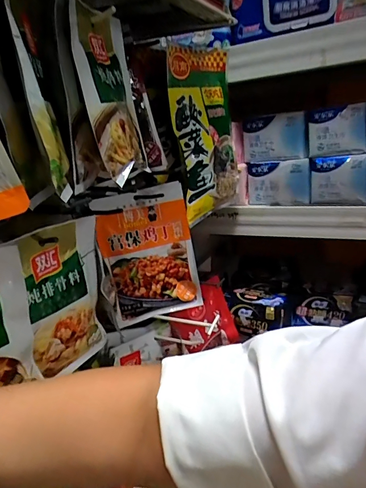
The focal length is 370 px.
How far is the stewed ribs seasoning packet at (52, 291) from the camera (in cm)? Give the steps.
Edge pixels: (50, 225), (50, 377)
Physical size ≈ 16.5 cm
Size in pixels = 377 - 225 = 152 px
Distance = focal length × physical size / size in pixels = 370 × 16.5 / 152 = 40.2 cm
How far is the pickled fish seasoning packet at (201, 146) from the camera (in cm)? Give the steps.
Edge pixels: (177, 45), (193, 226)
Physical size ≈ 31.3 cm
Size in pixels = √((193 - 177)² + (226 - 45)²) = 182 px
Distance = focal length × physical size / size in pixels = 370 × 31.3 / 182 = 63.6 cm
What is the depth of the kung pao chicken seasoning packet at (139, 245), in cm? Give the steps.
Edge pixels: (127, 193), (150, 318)
Physical size ≈ 19.9 cm
Size in pixels = √((150 - 127)² + (318 - 193)²) = 127 px
Distance = focal length × physical size / size in pixels = 370 × 19.9 / 127 = 58.0 cm
